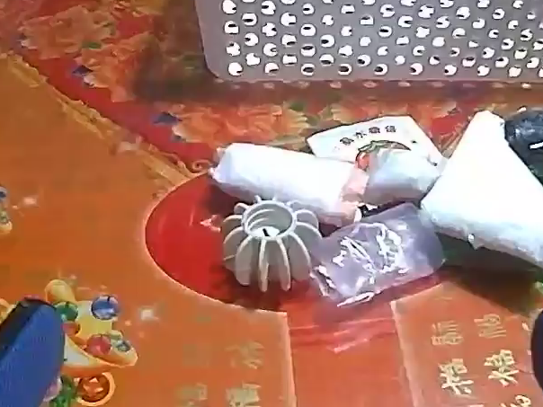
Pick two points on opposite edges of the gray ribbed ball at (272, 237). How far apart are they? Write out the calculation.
Physical size: about 3.9 cm
Endpoints: (272, 199), (272, 288)
Size in the image = 288 - 199 = 89 px
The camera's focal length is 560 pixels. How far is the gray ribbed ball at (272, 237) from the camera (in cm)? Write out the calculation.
Distance = focal length * physical size / size in the image = 560 * 3.9 / 89 = 24.5 cm
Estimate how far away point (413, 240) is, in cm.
23.8
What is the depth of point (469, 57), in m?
0.348
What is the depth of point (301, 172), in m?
0.266
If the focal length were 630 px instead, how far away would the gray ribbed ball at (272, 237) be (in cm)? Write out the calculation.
Distance = focal length * physical size / size in the image = 630 * 3.9 / 89 = 27.6 cm
